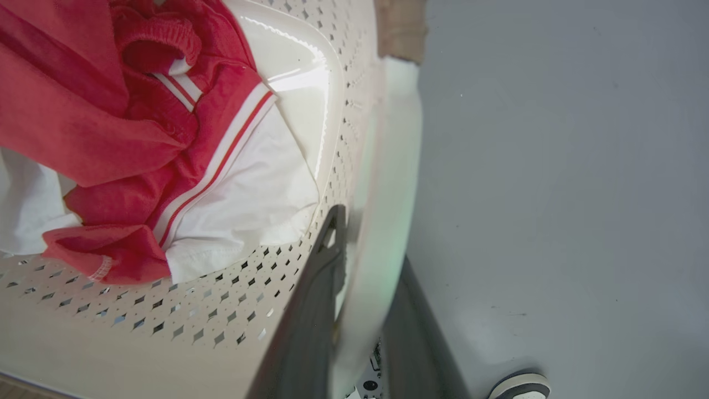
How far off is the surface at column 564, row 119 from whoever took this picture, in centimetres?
45.3 centimetres
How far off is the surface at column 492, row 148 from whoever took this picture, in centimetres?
46.5 centimetres
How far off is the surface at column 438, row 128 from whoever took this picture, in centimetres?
45.7 centimetres
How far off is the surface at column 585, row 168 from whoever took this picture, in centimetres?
45.8 centimetres
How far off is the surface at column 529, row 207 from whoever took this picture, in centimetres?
46.6 centimetres
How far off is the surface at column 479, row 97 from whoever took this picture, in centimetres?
44.7 centimetres
